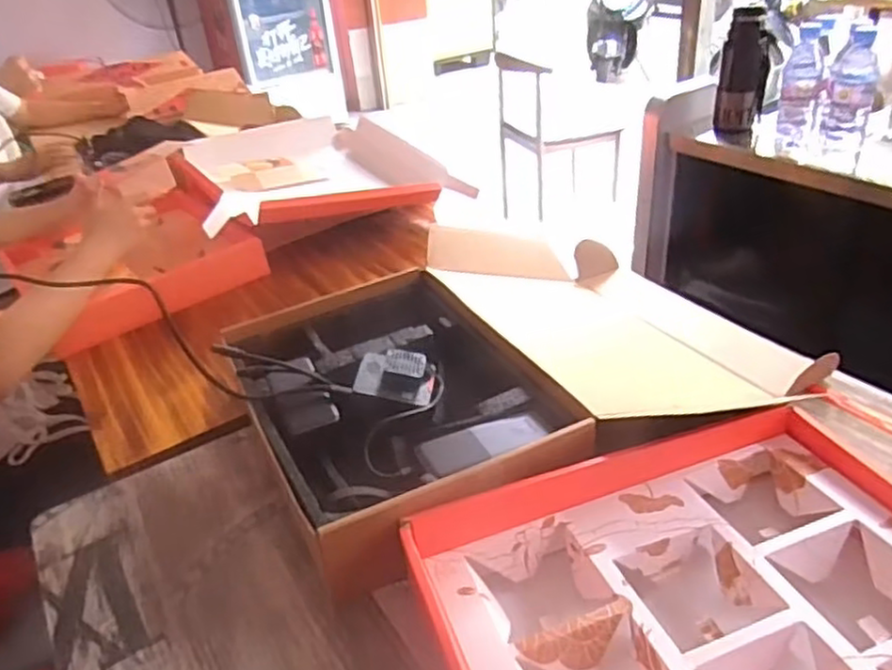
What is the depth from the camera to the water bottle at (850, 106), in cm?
110.2
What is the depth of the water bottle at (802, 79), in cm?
113.6
